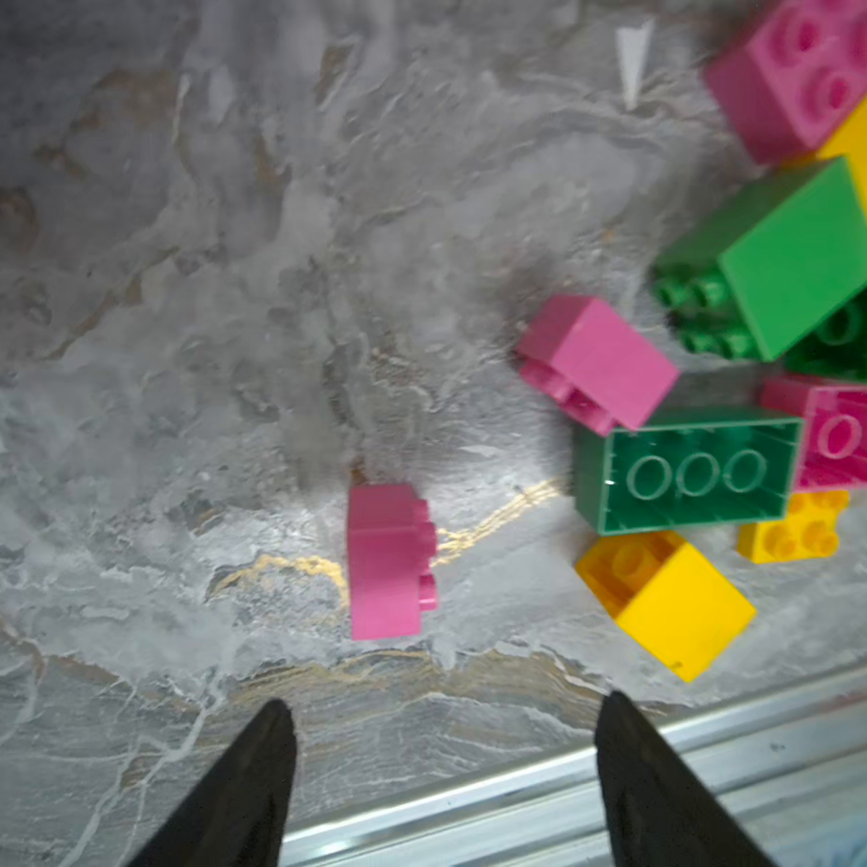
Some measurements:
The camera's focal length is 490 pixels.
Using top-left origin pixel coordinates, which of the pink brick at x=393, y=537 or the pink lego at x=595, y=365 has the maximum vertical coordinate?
The pink brick.
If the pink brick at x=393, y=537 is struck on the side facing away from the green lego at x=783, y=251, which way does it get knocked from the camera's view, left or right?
Right.
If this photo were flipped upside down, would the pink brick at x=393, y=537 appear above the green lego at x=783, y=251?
Yes.
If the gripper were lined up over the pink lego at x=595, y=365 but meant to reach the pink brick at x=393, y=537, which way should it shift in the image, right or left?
Left.
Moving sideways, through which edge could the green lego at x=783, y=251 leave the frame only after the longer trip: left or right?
Left.
